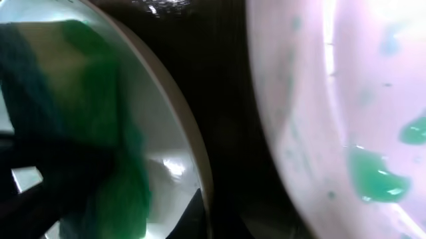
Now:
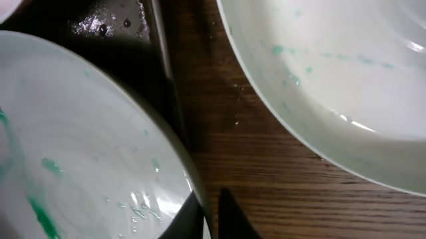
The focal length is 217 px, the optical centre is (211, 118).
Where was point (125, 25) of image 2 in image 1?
out of view
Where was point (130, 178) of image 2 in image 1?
out of view
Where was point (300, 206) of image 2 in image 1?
out of view
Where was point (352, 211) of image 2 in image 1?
out of view
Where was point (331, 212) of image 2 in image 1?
out of view
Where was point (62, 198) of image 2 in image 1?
out of view
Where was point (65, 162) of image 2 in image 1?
out of view
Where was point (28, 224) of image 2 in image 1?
out of view
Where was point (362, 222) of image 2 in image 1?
out of view
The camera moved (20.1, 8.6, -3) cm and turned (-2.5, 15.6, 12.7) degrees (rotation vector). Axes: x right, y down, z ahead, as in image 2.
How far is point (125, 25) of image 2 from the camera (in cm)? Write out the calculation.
Match in image 1: out of view, so can't triangulate
Depth by eye ≈ 9.9 cm
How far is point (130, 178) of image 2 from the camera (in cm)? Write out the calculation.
Match in image 1: out of view, so can't triangulate
Depth by eye ≈ 11.6 cm
